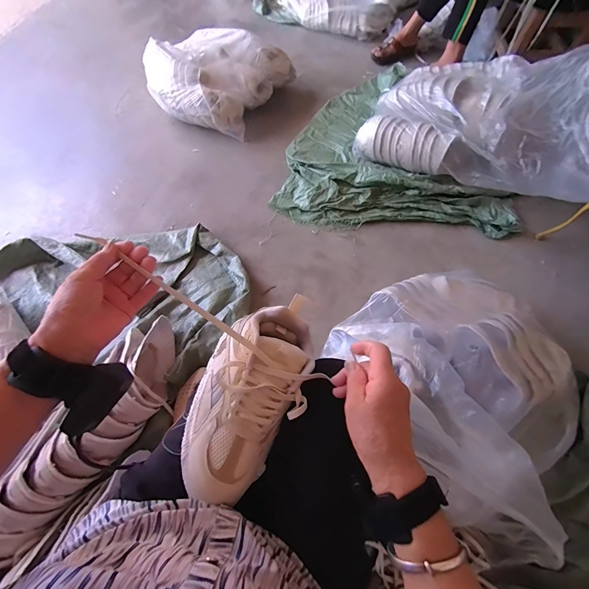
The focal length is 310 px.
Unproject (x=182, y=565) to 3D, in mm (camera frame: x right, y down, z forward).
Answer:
(-99, 237, 270)

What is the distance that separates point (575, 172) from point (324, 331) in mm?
831

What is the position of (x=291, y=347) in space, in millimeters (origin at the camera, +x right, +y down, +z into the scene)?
(-4, 67, 390)

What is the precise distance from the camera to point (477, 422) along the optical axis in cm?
68.1

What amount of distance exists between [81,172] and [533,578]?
1636mm

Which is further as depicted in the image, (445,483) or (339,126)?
(339,126)

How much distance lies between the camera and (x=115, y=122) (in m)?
1.214

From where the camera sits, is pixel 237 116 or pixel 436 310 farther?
pixel 237 116

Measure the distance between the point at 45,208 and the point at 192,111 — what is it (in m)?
0.596

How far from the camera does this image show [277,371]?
0.370 m

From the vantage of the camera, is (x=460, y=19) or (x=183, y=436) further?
(x=460, y=19)

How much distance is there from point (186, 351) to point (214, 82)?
95.3 cm

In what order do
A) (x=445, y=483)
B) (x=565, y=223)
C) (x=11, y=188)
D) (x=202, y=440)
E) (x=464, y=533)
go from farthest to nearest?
(x=11, y=188)
(x=565, y=223)
(x=464, y=533)
(x=445, y=483)
(x=202, y=440)

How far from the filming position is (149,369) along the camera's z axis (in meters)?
0.782

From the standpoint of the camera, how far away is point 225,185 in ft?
3.624

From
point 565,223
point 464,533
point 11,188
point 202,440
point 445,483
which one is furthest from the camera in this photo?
point 11,188

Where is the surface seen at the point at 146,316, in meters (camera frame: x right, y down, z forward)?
(-0.411, 0.061, 0.854)

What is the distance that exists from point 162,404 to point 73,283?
0.522 m

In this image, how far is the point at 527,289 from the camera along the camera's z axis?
36.47 inches

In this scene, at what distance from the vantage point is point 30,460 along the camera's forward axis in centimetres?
59.3

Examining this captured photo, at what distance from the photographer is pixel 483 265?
3.162ft

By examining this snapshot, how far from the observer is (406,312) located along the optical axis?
736 mm

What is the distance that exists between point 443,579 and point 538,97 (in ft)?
4.005
